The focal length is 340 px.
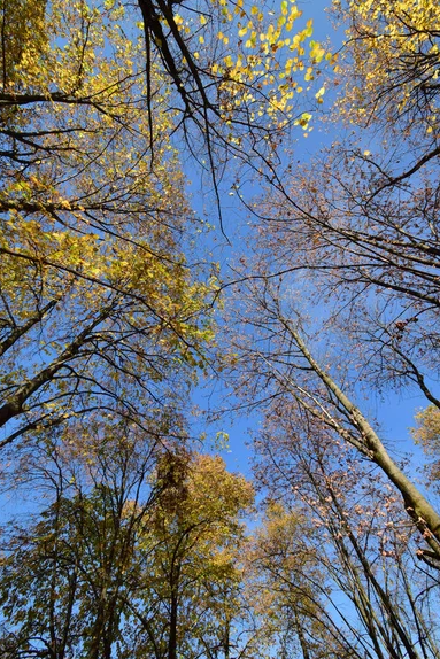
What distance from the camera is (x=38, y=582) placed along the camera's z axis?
20.8 feet

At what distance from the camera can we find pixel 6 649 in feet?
18.7

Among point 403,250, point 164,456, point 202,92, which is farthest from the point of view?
point 164,456

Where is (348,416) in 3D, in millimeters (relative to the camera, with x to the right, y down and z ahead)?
(1832, 1235, 4773)

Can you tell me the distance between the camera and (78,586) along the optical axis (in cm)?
653

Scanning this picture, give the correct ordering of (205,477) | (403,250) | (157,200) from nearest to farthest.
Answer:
(403,250), (157,200), (205,477)

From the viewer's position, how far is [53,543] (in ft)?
21.6

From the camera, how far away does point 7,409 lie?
14.4 feet

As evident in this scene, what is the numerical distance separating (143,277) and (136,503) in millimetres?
5115

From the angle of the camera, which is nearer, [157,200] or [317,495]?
[317,495]

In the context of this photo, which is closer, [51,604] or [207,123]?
[207,123]

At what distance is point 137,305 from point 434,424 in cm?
1387

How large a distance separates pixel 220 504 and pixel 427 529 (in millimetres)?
5822

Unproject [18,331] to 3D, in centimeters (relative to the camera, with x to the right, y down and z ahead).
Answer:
(-345, 3, 578)

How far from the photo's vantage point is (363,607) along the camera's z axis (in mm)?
3256

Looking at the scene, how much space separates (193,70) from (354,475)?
15.1 feet

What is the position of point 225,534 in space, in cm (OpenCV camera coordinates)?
(14, 499, 816)

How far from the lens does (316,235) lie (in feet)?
15.0

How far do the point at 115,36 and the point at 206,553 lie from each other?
35.4 ft

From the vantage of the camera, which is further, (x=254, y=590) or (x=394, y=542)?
(x=254, y=590)

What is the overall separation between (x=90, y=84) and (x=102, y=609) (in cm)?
835

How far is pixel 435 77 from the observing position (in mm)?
3679

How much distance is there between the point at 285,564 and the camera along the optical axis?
23.5 ft
